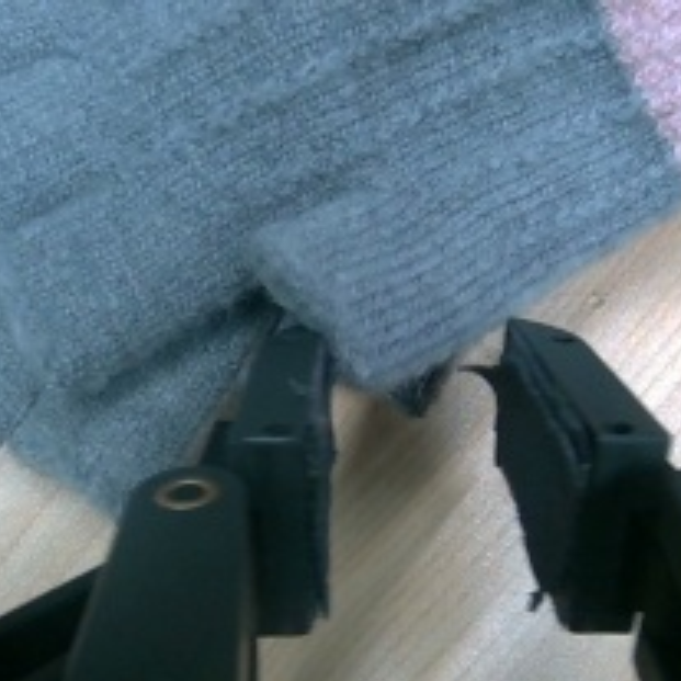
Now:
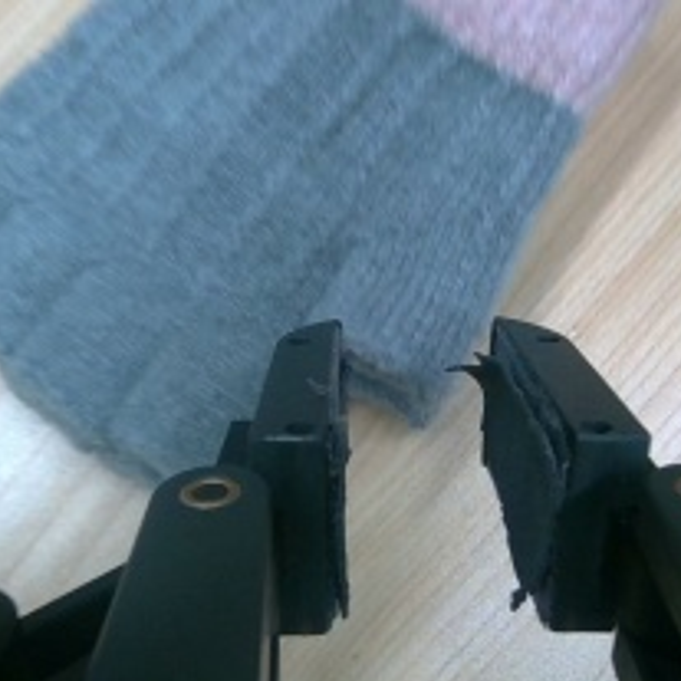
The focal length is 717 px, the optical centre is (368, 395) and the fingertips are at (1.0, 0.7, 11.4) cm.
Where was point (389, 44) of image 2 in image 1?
out of view
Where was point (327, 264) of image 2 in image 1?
[320, 193]
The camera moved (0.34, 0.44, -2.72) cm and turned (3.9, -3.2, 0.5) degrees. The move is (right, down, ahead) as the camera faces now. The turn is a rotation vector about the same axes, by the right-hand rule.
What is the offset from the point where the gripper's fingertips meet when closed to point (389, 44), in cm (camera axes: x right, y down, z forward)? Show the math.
In image 1: out of view, so can't triangulate
Estimated depth: about 13.9 cm
Right of the camera = (x - centre x) * depth / focal length = (389 - 368) * 13.9 / 717 = 0.4 cm
Down from the camera = (y - centre y) * depth / focal length = (44 - 395) * 13.9 / 717 = -6.8 cm
From the fingertips = (right, down, depth) - fingertips = (0.4, -6.8, 13.9) - (1.0, 0.7, 11.4) = (-0.6, -7.5, 2.5) cm
If I closed now, would that point be between the fingertips? no
